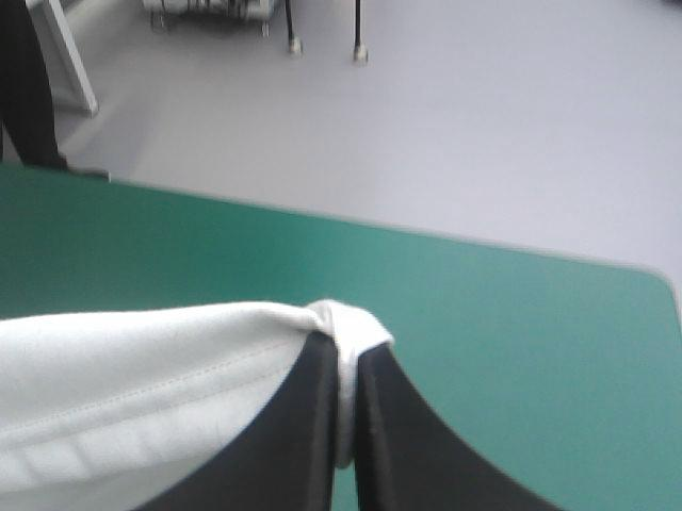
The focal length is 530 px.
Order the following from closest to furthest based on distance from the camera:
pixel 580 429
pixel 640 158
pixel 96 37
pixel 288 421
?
pixel 288 421 < pixel 580 429 < pixel 640 158 < pixel 96 37

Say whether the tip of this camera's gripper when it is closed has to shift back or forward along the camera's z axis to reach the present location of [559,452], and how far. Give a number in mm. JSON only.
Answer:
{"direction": "forward", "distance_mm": 455}

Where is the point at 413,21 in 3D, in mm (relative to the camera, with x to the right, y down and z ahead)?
(426, -1204, 3046)

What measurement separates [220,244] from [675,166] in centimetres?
206.8

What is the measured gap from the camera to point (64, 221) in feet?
2.73

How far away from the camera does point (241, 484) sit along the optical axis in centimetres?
6.4

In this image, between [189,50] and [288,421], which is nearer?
[288,421]

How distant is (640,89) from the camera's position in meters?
2.53

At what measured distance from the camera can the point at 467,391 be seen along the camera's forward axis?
628 millimetres

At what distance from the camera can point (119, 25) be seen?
306.5 cm

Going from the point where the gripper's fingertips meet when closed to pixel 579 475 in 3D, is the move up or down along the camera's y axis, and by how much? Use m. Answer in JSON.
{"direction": "down", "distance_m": 0.226}

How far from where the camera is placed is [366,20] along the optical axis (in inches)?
120.72

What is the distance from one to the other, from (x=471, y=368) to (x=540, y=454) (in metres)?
0.12

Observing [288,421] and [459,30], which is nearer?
[288,421]

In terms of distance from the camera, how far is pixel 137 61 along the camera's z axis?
280.0 centimetres

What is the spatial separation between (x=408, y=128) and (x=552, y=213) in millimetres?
739

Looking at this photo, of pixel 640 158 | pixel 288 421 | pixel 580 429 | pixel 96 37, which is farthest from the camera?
pixel 96 37

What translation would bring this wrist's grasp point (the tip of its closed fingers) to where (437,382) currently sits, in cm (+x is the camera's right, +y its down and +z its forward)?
(11.6, 15.1, 51.4)

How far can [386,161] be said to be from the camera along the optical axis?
2.21 m

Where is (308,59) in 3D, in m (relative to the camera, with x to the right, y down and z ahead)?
(-0.166, -0.910, 2.795)

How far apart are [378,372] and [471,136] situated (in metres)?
2.33

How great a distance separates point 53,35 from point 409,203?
5.340 feet

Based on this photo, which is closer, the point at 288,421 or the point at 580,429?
the point at 288,421

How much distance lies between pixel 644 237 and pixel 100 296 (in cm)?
181.2

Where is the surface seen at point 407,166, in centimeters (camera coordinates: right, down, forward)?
(28.2, -26.7, 218.7)

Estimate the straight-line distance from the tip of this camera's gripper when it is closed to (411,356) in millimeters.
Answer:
562

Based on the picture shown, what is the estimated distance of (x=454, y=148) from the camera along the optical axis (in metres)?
2.27
